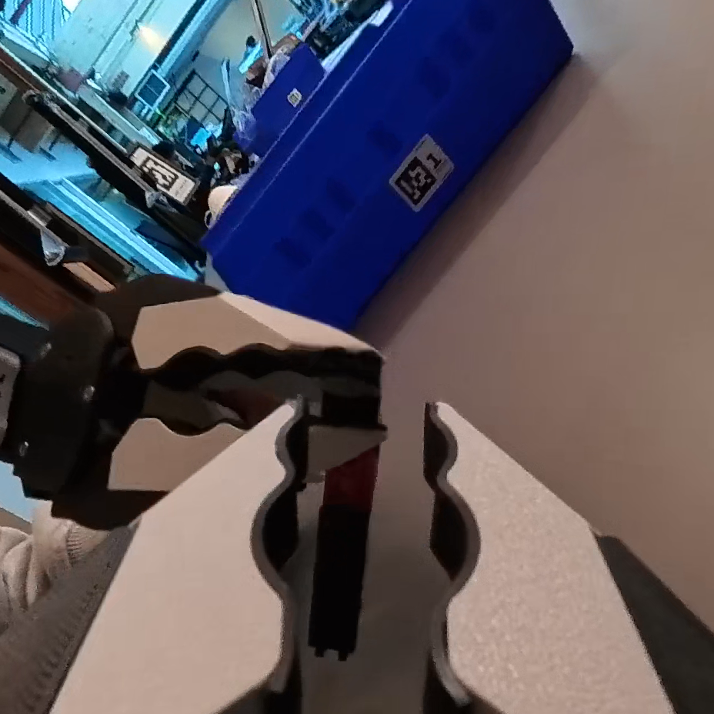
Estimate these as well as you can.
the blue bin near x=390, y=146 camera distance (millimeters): 434
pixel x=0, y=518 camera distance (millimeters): 3733
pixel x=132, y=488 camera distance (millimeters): 201
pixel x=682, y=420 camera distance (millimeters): 178
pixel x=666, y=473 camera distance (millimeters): 169
